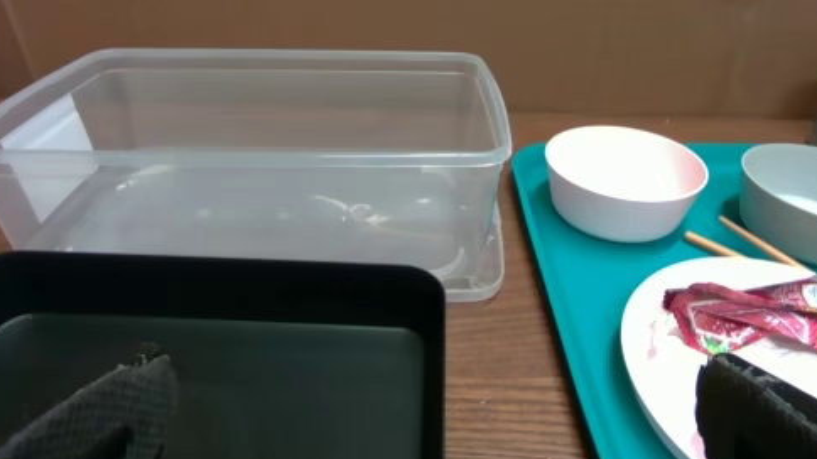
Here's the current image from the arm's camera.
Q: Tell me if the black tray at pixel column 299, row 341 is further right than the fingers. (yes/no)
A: No
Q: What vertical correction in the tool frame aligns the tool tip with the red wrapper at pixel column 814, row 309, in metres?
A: 0.120 m down
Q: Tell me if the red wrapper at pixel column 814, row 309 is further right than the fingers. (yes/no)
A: Yes
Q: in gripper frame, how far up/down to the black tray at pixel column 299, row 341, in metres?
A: 0.149 m down
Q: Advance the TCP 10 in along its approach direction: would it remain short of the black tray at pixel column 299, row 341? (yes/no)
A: No
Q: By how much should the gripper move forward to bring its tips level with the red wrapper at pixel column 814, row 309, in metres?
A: 0.165 m
